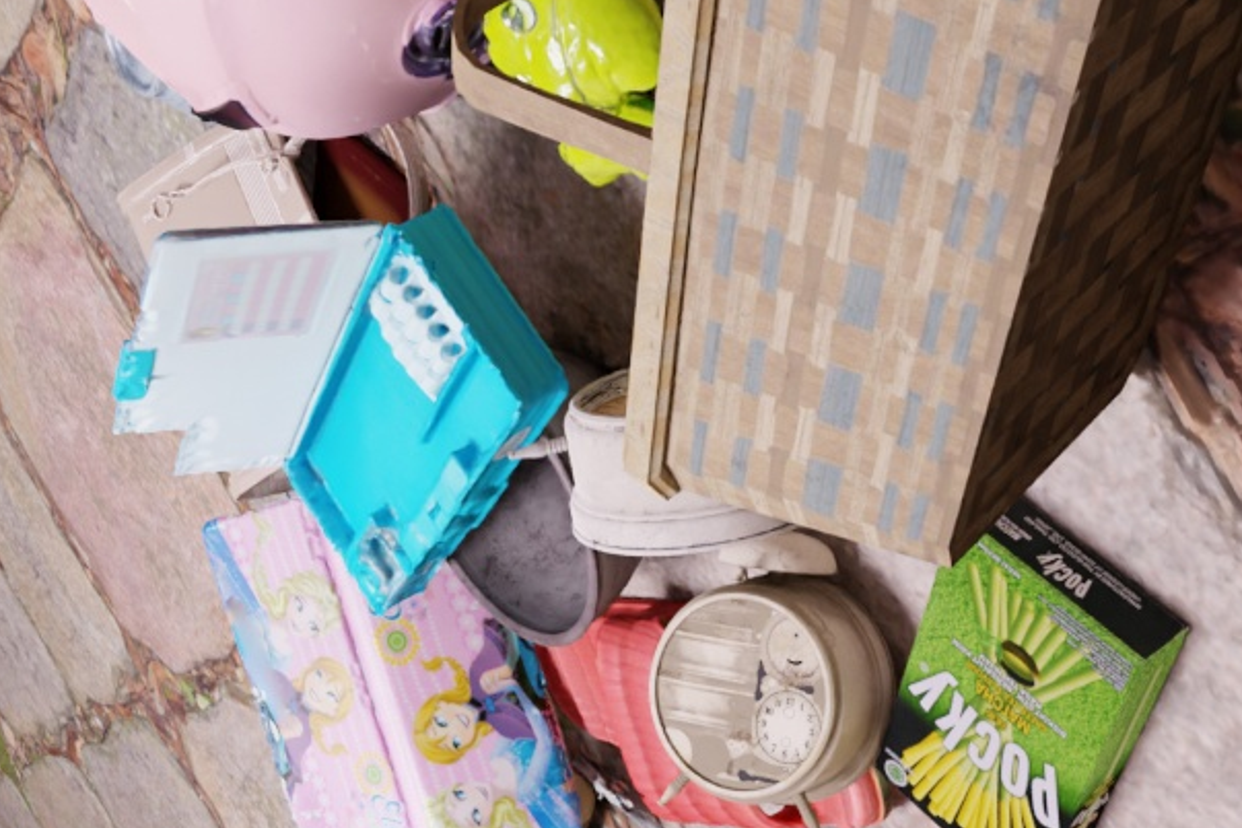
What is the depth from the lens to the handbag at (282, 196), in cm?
92.3
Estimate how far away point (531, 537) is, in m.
0.799
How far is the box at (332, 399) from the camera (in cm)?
79.9
